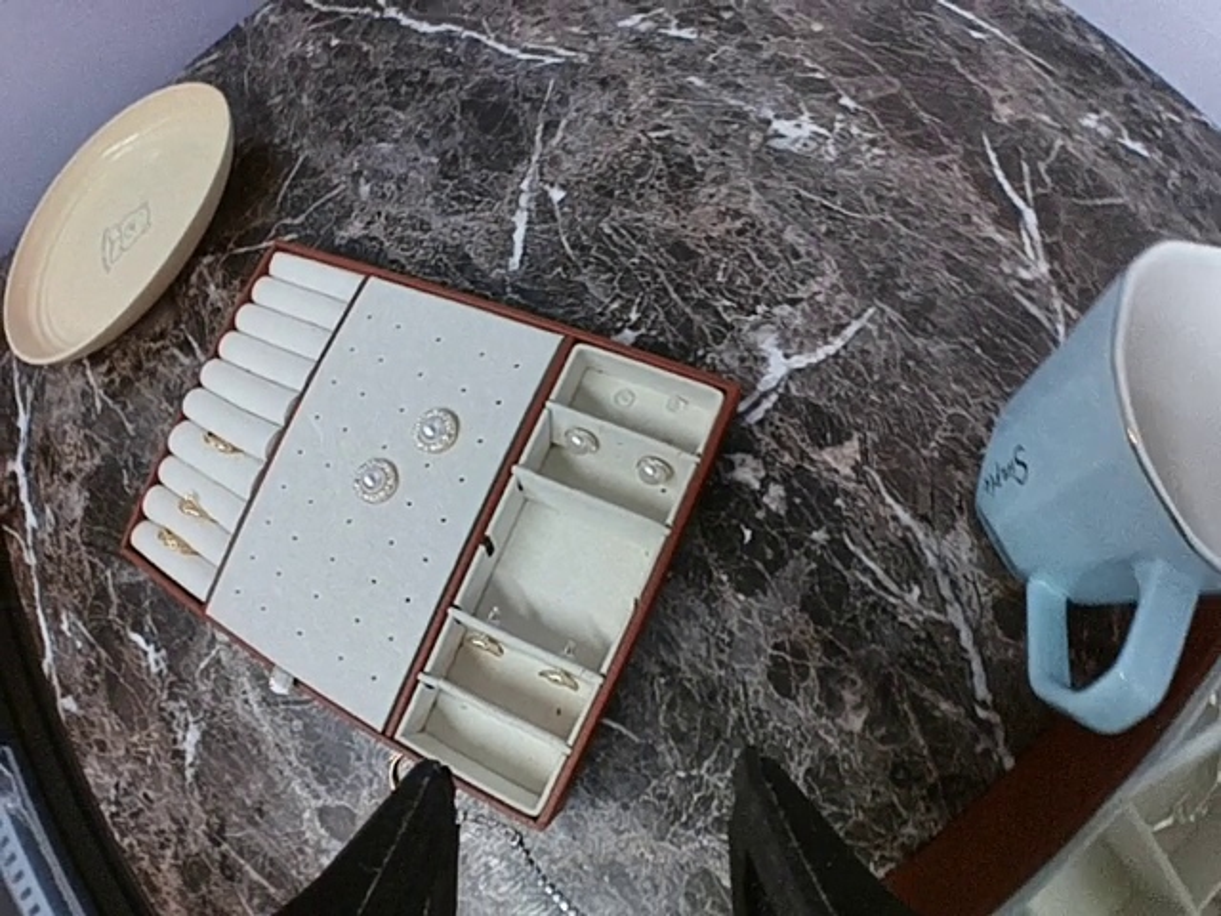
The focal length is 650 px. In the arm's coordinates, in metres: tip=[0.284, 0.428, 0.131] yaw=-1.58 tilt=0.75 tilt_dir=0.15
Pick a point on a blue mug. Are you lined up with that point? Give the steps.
Blue mug: pixel (1099, 478)
Spot straight below the gripper: (648, 718)
Offset right in the image ≈ 0.109 m
Offset up in the image ≈ 0.051 m
Image right, in the arm's axes = (cos(yaw), sin(yaw)) = (cos(-1.58), sin(-1.58)) = (-0.009, -1.000)
Image up, in the arm's axes = (-sin(yaw), cos(yaw)) = (1.000, -0.009)
Move = offset right · image right + offset up · image up = 0.109 · (-0.009, -1.000) + 0.051 · (1.000, -0.009) = (0.050, -0.109) m
New position = tip + move = (0.284, 0.428) + (0.050, -0.109) = (0.334, 0.319) m
Distance to move = √(0.050² + (-0.109)²) = 0.120 m
Lined up (within 0.02 m)? 0.120 ≥ 0.02, so no
